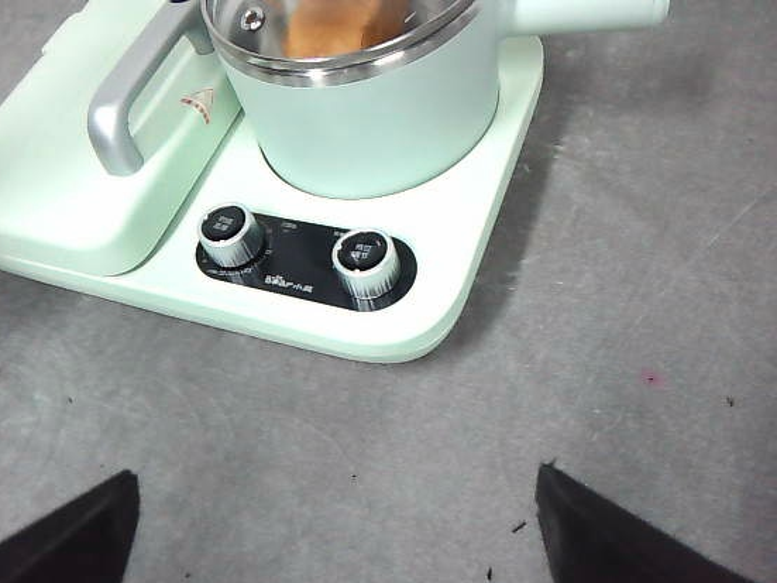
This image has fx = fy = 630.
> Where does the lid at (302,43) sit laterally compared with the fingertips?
Left 0.018 m
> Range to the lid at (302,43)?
0.328 m
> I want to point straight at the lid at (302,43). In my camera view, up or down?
Up
